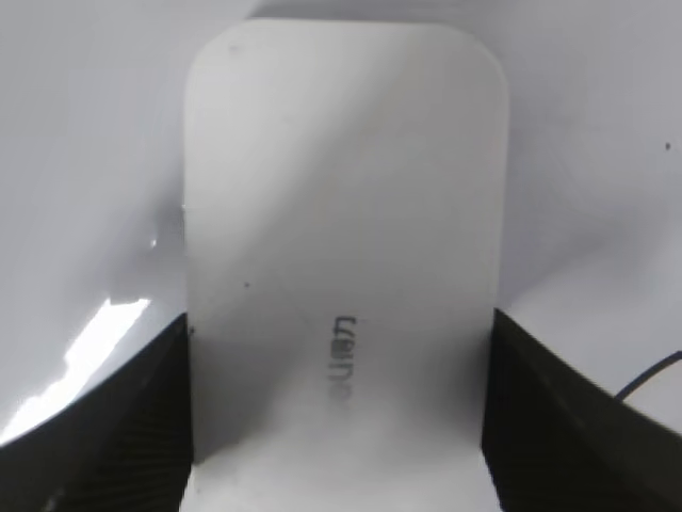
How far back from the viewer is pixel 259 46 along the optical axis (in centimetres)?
9.4

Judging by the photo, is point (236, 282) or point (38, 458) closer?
point (38, 458)

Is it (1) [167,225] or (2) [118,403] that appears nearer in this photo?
(2) [118,403]

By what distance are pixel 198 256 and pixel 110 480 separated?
4.3cm

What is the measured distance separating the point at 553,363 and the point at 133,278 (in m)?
0.103

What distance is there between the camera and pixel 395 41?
95 mm

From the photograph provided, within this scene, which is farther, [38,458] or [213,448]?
[213,448]

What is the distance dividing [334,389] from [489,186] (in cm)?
5.0

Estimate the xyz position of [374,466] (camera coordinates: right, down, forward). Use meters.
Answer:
(0.006, 0.048, 0.109)

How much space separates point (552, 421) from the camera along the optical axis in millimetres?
81

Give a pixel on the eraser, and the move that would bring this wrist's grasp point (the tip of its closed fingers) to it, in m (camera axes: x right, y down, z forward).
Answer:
(343, 257), offset (0.001, -0.021, -0.021)

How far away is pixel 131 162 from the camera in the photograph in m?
0.132

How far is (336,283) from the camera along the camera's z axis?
10.1 centimetres

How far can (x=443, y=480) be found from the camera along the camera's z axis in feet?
0.362

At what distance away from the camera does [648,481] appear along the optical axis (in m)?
0.061

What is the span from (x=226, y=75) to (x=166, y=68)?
4.0 cm

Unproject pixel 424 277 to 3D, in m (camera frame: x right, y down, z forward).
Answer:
(0.016, 0.008, 0.101)

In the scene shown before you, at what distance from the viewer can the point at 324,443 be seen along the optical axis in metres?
0.108
